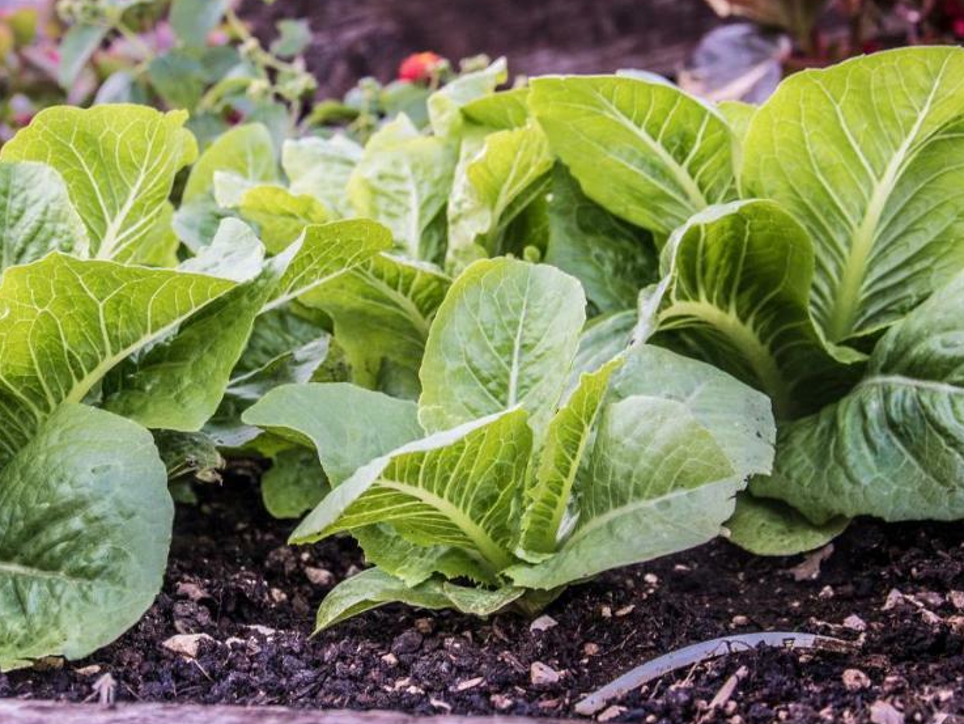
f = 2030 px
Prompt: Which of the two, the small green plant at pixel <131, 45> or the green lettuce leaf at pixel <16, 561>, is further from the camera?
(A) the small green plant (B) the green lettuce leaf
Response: A

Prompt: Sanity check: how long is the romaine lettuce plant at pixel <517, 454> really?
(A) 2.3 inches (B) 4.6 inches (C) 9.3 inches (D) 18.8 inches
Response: C

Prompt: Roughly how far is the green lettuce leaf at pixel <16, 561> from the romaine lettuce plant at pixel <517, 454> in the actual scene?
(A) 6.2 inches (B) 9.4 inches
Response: B

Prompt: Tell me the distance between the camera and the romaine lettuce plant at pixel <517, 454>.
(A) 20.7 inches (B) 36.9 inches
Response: B

